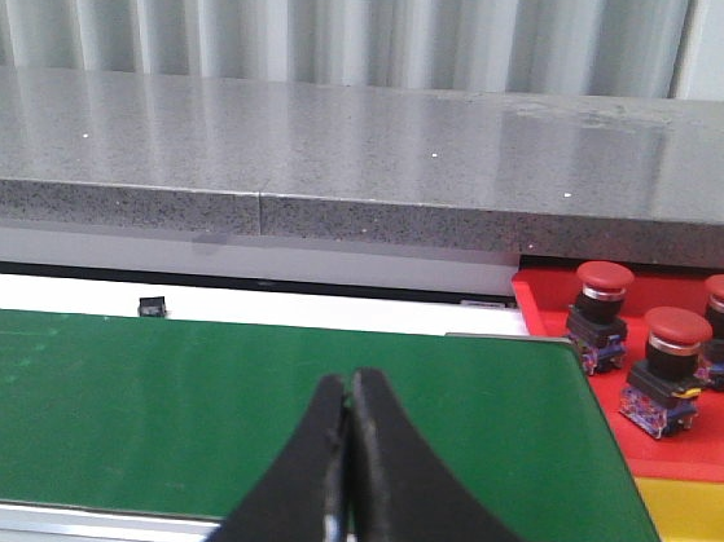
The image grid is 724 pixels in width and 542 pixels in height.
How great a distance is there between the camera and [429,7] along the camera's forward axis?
36.62 inches

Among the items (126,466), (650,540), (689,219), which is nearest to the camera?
(650,540)

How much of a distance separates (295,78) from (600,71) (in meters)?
0.46

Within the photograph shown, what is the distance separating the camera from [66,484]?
268 millimetres

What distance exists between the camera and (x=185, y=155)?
615 millimetres

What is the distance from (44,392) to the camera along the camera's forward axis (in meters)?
0.32

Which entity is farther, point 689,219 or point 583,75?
point 583,75

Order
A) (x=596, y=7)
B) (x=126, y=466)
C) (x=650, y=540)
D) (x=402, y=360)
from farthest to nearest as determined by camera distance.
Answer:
(x=596, y=7), (x=402, y=360), (x=126, y=466), (x=650, y=540)

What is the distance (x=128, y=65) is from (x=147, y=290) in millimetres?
589

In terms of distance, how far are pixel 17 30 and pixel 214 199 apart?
2.122 feet

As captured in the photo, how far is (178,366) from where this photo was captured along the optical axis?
34.7 centimetres

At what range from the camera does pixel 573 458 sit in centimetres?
29.7

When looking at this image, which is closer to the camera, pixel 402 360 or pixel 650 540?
pixel 650 540

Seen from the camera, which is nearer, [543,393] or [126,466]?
[126,466]

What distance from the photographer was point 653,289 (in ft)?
1.77

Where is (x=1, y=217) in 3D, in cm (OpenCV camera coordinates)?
(-32.3, -4.8, 56.8)

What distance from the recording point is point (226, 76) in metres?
0.98

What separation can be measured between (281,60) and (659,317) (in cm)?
72.4

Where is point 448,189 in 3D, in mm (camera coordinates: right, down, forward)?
(76, -71, 557)

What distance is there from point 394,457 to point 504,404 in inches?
10.23

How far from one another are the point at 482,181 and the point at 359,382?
49.5 centimetres

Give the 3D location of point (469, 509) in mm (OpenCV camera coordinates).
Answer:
(12, 27, 73)

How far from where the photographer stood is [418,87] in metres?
0.97
